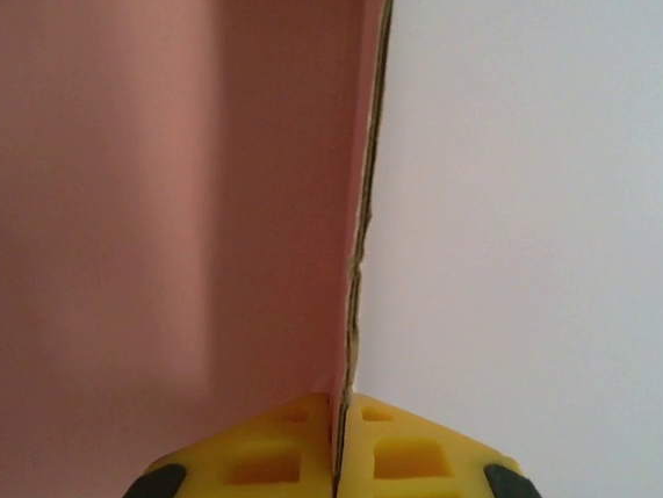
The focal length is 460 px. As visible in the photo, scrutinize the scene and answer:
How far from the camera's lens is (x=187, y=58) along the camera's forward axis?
89 millimetres

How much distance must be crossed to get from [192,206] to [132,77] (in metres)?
0.028

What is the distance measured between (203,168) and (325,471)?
0.063 metres

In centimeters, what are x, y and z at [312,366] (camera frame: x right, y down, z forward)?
(-0.4, 2.8, 10.9)

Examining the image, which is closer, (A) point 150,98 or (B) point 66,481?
(A) point 150,98

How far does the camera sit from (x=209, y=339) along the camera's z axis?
0.108 m

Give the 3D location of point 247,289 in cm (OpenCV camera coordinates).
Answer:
(-1.9, 0.9, 10.4)

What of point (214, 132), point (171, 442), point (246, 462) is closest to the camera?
point (246, 462)

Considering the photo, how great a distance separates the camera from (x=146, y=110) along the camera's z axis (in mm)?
91

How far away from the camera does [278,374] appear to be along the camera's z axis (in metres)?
0.110

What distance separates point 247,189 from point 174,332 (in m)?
0.039

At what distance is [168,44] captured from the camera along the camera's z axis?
0.088 m

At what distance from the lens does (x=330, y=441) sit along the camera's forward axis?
0.234ft

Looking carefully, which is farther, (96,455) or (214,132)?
(96,455)

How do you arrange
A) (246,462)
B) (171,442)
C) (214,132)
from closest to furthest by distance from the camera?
(246,462) → (214,132) → (171,442)

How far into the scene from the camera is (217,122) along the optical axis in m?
0.092

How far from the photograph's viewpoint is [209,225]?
9.9 cm

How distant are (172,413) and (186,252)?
0.043m

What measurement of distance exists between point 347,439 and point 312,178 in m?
0.052

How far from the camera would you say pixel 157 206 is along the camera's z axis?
97 mm

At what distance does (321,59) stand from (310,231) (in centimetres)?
3.6

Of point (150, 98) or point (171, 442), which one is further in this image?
point (171, 442)

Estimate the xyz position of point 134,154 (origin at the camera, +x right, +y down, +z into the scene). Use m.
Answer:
(-0.041, -0.020, 0.094)
